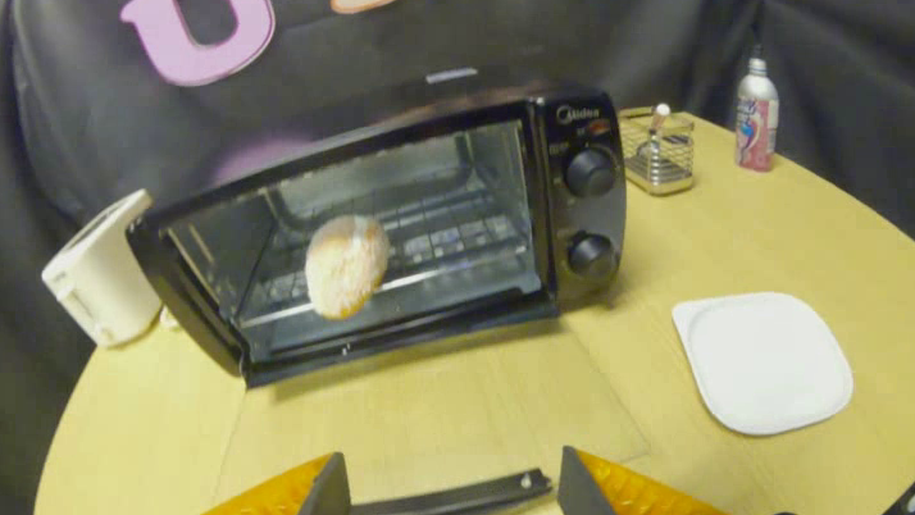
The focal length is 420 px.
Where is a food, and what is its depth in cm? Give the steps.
Pixel: (346, 259)
Opposite edges: (305, 267), (386, 267)
Size in pixels = 386 - 305 = 81 px
Actual size ≈ 5.5 cm
Distance from the camera = focal length * actual size / size in pixels = 420 * 5.5 / 81 = 28.5 cm
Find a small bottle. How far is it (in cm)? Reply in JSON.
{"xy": [756, 92], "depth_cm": 41.5}
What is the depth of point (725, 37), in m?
0.573
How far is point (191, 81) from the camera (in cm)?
53.0
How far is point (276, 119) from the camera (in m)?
0.618
